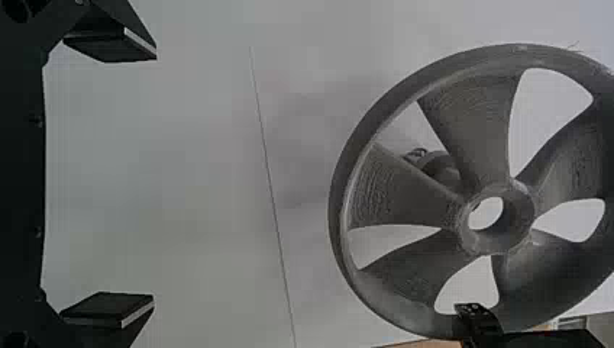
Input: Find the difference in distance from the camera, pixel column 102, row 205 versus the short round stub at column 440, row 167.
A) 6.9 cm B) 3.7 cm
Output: A) 6.9 cm
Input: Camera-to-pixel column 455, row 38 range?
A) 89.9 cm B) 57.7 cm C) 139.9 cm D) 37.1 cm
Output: D) 37.1 cm
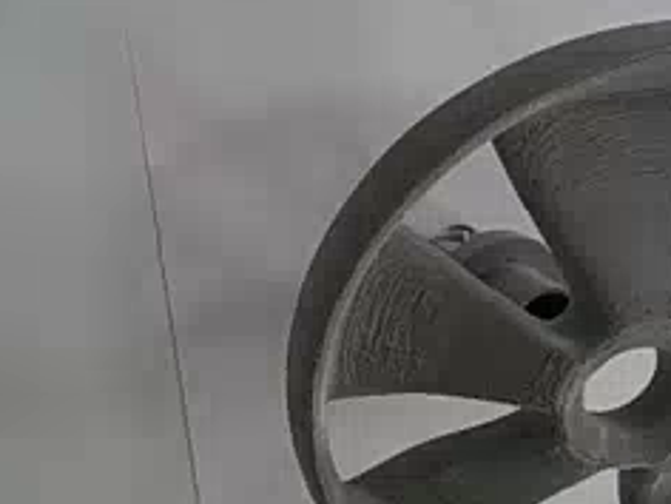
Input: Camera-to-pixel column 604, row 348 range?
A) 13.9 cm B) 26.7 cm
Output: B) 26.7 cm
